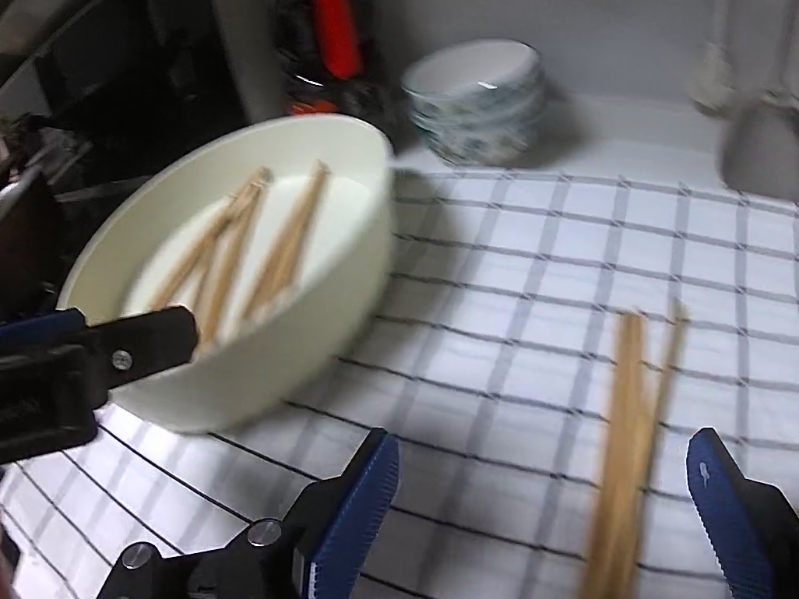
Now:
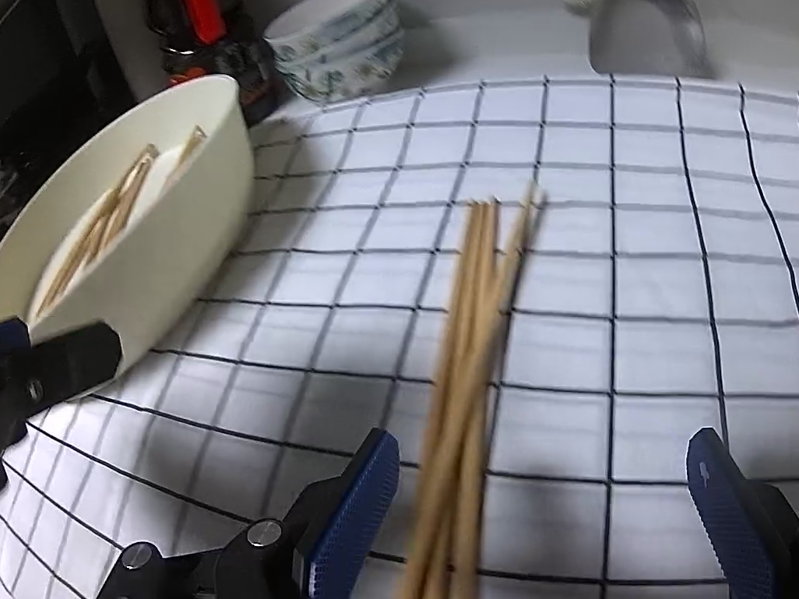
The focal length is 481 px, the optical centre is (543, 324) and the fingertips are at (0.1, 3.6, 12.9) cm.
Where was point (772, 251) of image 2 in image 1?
out of view
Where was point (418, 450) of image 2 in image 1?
[580, 544]
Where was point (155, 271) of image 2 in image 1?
[303, 320]
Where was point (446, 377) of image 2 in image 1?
[609, 482]
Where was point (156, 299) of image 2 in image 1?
[298, 349]
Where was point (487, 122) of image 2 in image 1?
[630, 225]
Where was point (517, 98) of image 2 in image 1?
[659, 204]
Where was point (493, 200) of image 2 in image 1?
[640, 311]
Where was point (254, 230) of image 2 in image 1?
[394, 294]
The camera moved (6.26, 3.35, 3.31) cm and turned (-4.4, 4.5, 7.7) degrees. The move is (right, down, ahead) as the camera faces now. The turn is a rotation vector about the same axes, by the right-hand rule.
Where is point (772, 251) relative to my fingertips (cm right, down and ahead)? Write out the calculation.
In image 1: out of view, so can't triangulate
Depth ≈ 23.6 cm
Right of the camera ≈ 12.3 cm
Down from the camera ≈ -4.0 cm
Offset = (right, down, depth) - fingertips = (12.3, -4.0, 23.6) - (0.1, 3.6, 12.9) = (12.2, -7.6, 10.7) cm
Is that point where the fingertips would close? no
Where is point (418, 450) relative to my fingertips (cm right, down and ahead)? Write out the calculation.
In image 1: (580, 544)
Lens distortion: too large to triangulate
Depth ≈ 18.5 cm
Right of the camera ≈ -5.1 cm
Down from the camera ≈ 5.1 cm
Offset = (right, down, depth) - fingertips = (-5.1, 5.1, 18.5) - (0.1, 3.6, 12.9) = (-5.2, 1.5, 5.6) cm
Is that point where the fingertips would close? no
